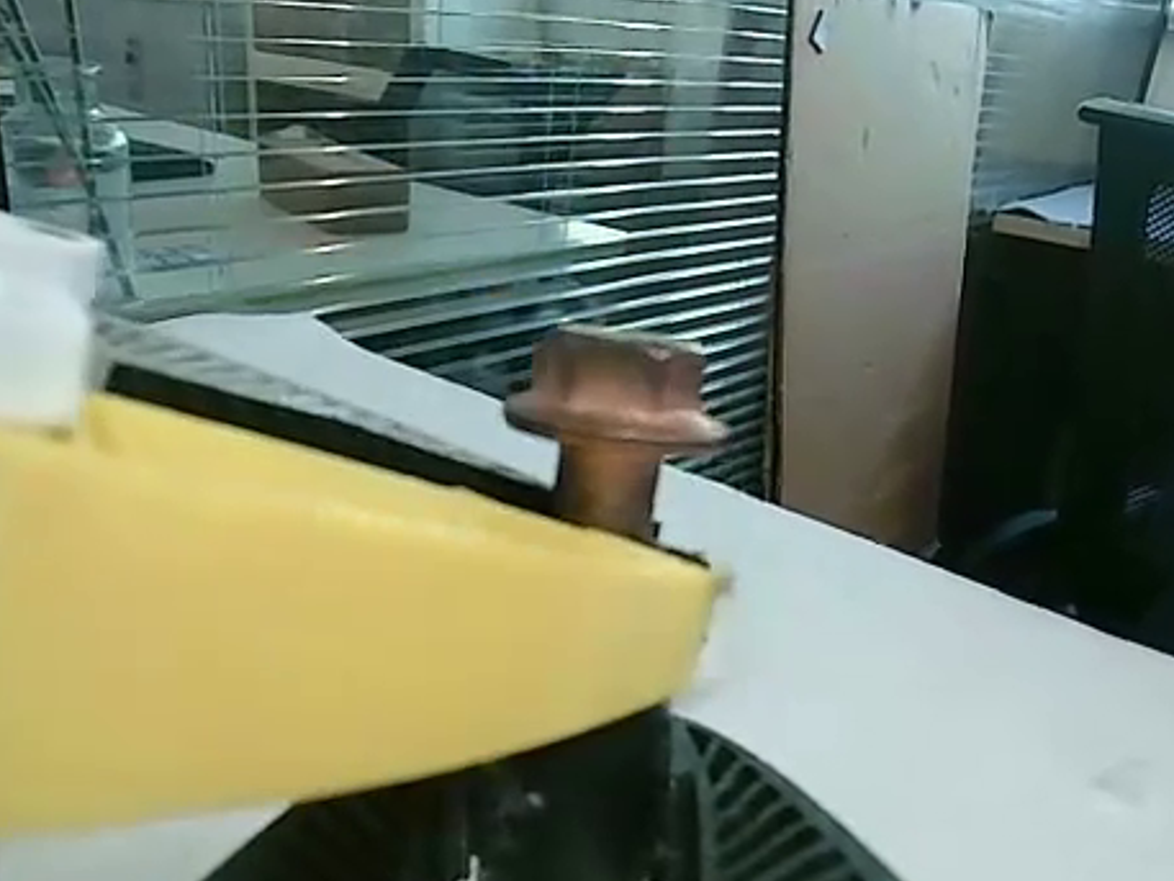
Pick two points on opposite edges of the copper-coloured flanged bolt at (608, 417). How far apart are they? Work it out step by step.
Physical size ≈ 1.7 cm
Edge pixels: (534, 361), (663, 459)
Size in pixels = sqrt((663 - 534)^2 + (459 - 361)^2) = 162 px
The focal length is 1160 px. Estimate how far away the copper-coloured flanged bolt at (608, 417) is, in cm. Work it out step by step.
Depth = focal length * physical size / size in pixels = 1160 * 1.7 / 162 = 12.2 cm
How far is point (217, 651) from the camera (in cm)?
7.8
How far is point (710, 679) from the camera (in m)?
0.413
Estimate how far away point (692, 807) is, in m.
0.123
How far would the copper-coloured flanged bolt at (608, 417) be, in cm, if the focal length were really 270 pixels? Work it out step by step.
Depth = focal length * physical size / size in pixels = 270 * 1.7 / 162 = 2.8 cm
